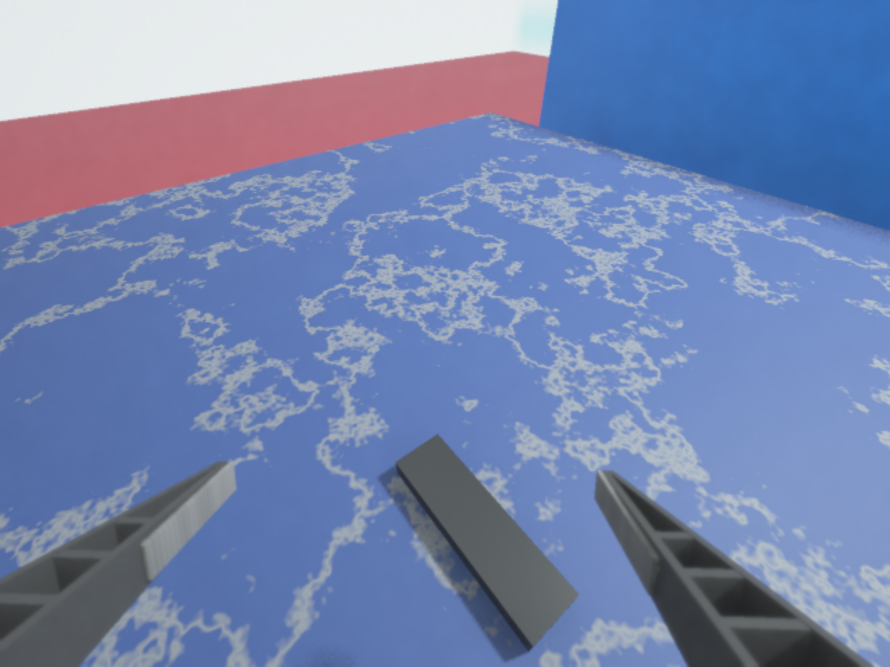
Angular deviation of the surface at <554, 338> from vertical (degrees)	90
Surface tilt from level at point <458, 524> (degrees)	0
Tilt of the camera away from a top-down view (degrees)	47
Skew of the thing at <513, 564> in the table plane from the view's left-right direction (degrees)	52
